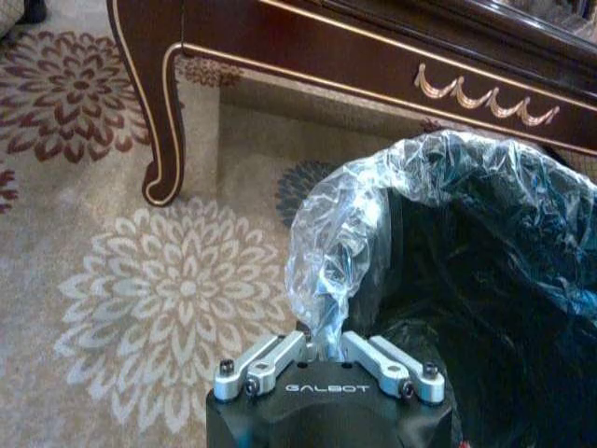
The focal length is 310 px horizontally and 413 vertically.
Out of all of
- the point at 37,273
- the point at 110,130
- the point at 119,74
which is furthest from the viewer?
the point at 119,74

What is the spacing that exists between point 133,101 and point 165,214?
0.390 metres

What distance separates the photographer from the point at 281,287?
0.708 metres

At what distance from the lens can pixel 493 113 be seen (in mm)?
780

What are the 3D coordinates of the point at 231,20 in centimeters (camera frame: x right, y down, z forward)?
(-13.2, -28.4, 55.7)

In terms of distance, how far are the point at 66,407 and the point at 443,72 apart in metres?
0.871

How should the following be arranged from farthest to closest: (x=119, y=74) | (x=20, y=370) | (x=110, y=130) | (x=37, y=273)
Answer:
(x=119, y=74)
(x=110, y=130)
(x=37, y=273)
(x=20, y=370)

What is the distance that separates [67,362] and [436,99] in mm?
851

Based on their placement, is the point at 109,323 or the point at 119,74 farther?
the point at 119,74

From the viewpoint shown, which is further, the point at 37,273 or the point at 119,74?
the point at 119,74

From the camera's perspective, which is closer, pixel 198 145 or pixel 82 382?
pixel 82 382

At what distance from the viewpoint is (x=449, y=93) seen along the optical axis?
0.727 metres

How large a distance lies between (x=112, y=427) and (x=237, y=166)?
1.924 ft

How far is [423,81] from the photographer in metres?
0.696

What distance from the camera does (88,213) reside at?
2.211 ft

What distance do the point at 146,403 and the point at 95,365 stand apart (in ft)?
0.341

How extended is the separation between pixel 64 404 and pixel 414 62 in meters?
0.810

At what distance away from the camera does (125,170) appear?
77.5 cm

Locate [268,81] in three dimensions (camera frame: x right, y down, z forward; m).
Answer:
(-0.149, -0.459, 1.287)

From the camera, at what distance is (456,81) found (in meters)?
0.712

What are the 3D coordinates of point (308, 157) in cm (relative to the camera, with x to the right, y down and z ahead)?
(1.8, -17.7, 105.0)

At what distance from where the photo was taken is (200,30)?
556 mm

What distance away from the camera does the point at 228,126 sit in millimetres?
1013
